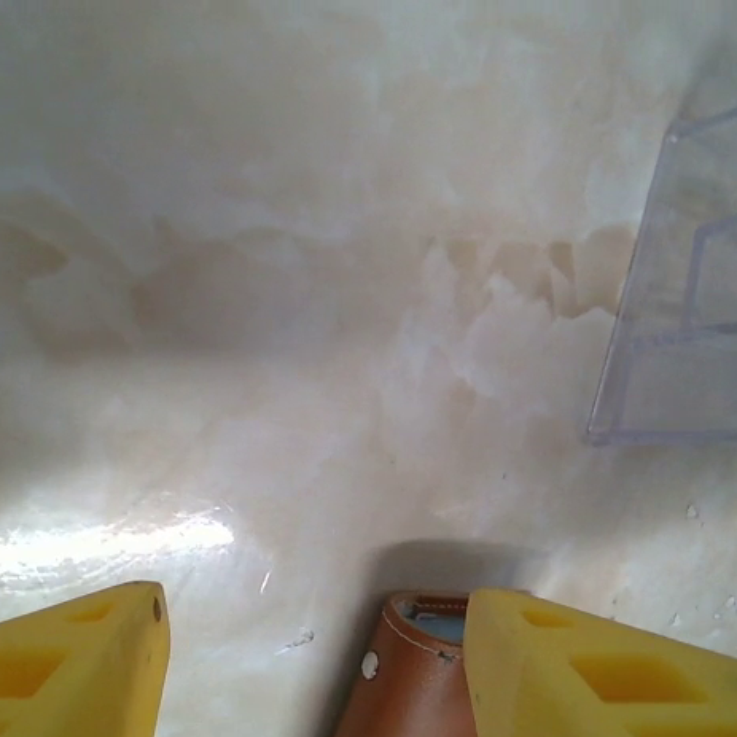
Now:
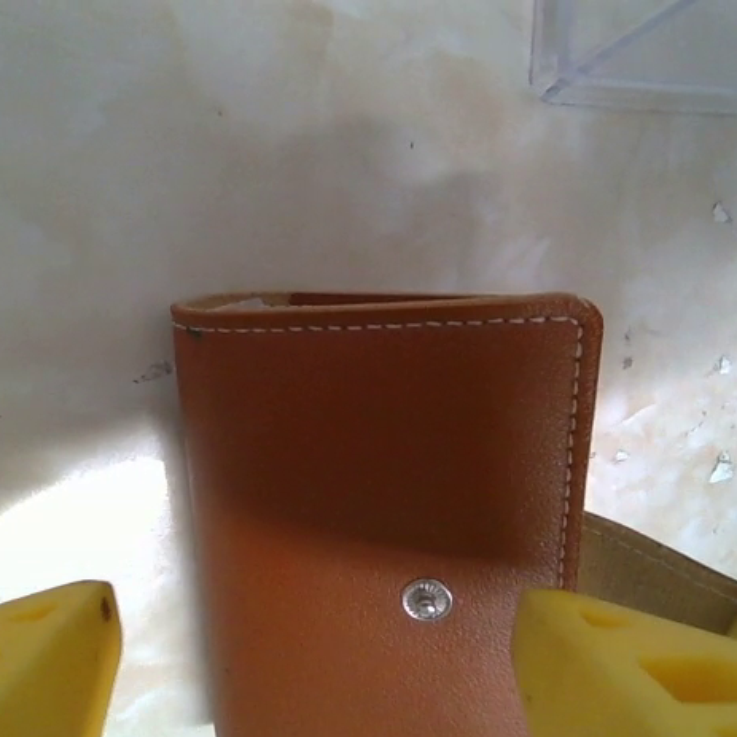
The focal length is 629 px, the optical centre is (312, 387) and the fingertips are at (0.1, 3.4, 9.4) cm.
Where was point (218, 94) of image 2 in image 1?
[394, 450]
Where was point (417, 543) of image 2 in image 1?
out of view
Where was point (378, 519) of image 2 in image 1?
out of view
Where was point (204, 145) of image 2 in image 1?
[378, 483]
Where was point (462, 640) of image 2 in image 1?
out of view
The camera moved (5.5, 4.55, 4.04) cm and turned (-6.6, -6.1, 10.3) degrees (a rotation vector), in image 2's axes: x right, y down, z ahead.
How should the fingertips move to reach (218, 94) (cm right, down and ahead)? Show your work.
Match in image 1: (394, 450)
Lens distortion: small
Without the rotation = (394, 450) rotated by (6.6, 6.1, -10.3) degrees = (466, 356)
Disparity in y = 356 − 94 = 262 px
Pixels from centre = 356 − 387 = -31 px
Depth = (focal length × move down − pixels from centre × move ahead) ÷ disparity = (629 × 4.55 − (-31) × 4.04) ÷ 262 = (2861.95 − (-125.24)) ÷ 262 = 2987.19 ÷ 262 = 11.4 cm
Right of the camera = (x − centre x) × depth ÷ focal length = (218 − 312) × 11.4 ÷ 629 = -1.7 cm
Down from the camera = (y − centre y) × depth ÷ focal length = (94 − 387) × 11.4 ÷ 629 = -5.3 cm
Offset = (right, down, depth) − fingertips = (-1.7, -5.3, 11.4) − (0.1, 3.4, 9.4) = (-1.8, -8.7, 2.0) cm
Between the fingers? no
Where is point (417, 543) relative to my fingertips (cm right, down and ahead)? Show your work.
Match in image 1: out of view, so can't triangulate
Depth ≈ 10.8 cm
Right of the camera = (x − centre x) × depth ÷ focal length = (417 − 312) × 10.8 ÷ 629 = 1.8 cm
Down from the camera = (y − centre y) × depth ÷ focal length = (543 − 387) × 10.8 ÷ 629 = 2.7 cm
Offset = (right, down, depth) − fingertips = (1.8, 2.7, 10.8) − (0.1, 3.4, 9.4) = (1.7, -0.7, 1.4) cm
Between the fingers? no
